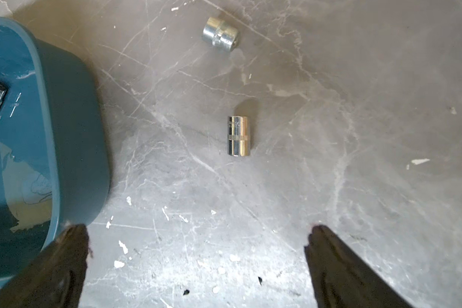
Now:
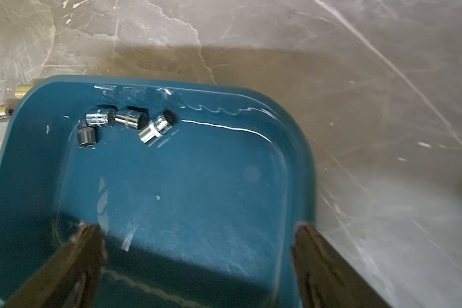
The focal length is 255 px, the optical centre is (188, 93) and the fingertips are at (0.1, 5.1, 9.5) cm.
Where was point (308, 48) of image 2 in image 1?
out of view
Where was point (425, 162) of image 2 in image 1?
[178, 22]
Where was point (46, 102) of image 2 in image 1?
out of view
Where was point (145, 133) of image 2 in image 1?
out of view
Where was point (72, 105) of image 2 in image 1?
out of view
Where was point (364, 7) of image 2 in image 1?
out of view
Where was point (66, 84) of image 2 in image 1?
out of view
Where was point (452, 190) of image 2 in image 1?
[197, 33]
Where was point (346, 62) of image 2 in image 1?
out of view
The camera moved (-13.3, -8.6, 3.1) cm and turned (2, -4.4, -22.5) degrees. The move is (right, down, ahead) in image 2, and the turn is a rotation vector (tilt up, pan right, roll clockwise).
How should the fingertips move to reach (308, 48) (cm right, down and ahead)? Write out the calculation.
In image 1: out of view, so can't triangulate
Estimated depth ≈ 21.5 cm
Right of the camera ≈ 10.2 cm
Down from the camera ≈ -3.5 cm
Offset = (right, down, depth) − fingertips = (10.2, -3.5, 21.5) − (0.1, 5.1, 9.5) = (10.1, -8.6, 12.0) cm
Between the fingers? no
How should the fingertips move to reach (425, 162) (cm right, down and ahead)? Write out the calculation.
In image 1: (178, 22)
Lens distortion: small
With the camera's turn undone = (178, 22) rotated by (-2, 4.4, 22.5) degrees = (223, 36)
Shift in x = 223 − 425 = -202 px
Pixels from centre = 223 − 188 = 35 px
Depth = (focal length × move right − pixels from centre × move ahead) / shift = (255 × (-13.3) − 35 × 3.1) / (-202) = (-3391.5 − 108.5) / (-202) = -3500 / (-202) = 17.3 cm
Right of the camera ≈ 16.2 cm
Down from the camera ≈ 4.3 cm
Offset = (right, down, depth) − fingertips = (16.2, 4.3, 17.3) − (0.1, 5.1, 9.5) = (16.1, -0.8, 7.8) cm
Between the fingers? no
